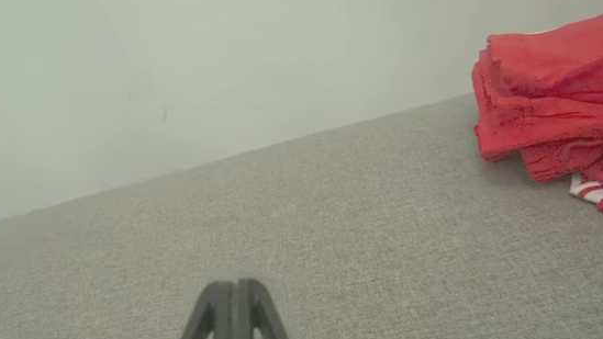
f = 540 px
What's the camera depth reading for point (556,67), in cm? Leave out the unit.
26.8
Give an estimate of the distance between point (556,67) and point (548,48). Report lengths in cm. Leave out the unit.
1.4
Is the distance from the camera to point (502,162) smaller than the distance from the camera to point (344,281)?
no
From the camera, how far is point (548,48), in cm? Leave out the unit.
27.7
